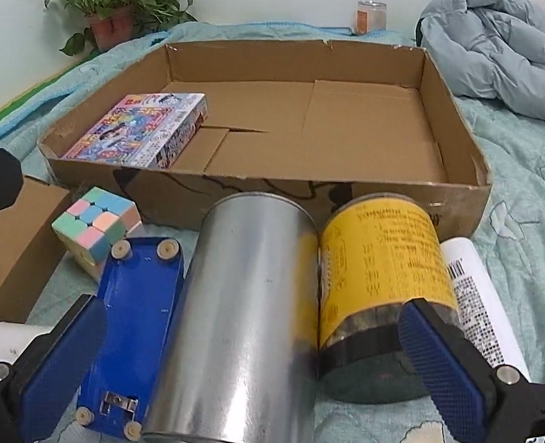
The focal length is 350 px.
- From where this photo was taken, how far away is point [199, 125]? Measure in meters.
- 0.449 meters
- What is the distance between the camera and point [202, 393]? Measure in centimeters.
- 14.0 centimeters
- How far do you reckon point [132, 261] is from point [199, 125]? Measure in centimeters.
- 26.3 centimeters
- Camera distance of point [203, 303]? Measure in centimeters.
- 18.0 centimeters
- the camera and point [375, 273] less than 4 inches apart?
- no
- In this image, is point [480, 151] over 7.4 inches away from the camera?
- yes
